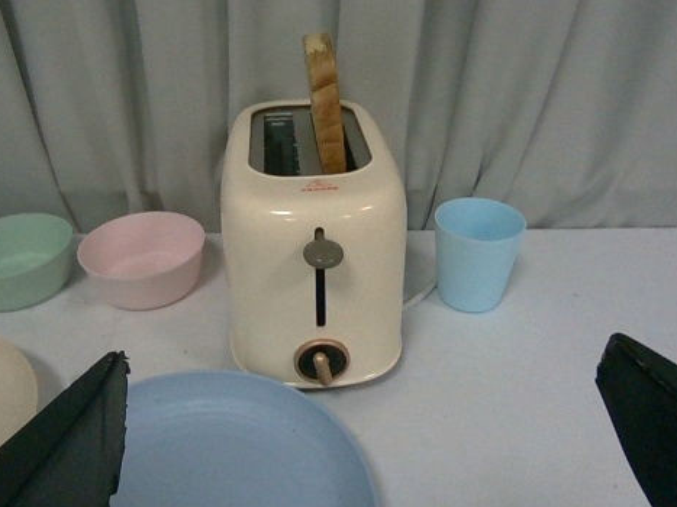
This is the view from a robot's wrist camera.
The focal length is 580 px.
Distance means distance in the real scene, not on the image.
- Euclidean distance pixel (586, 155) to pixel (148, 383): 456 mm
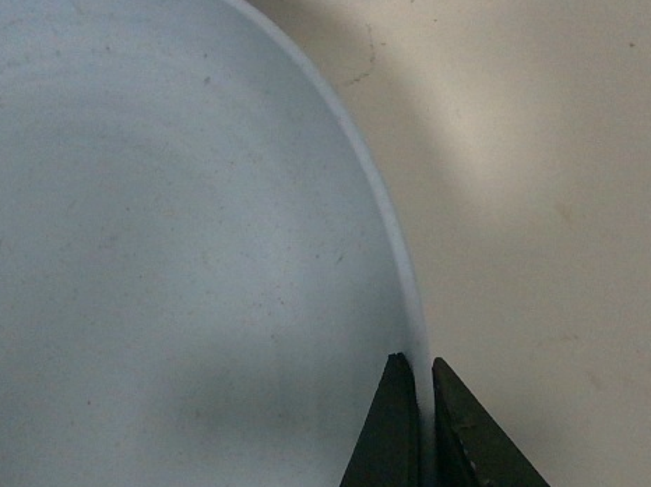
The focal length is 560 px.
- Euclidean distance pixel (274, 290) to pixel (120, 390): 43 mm
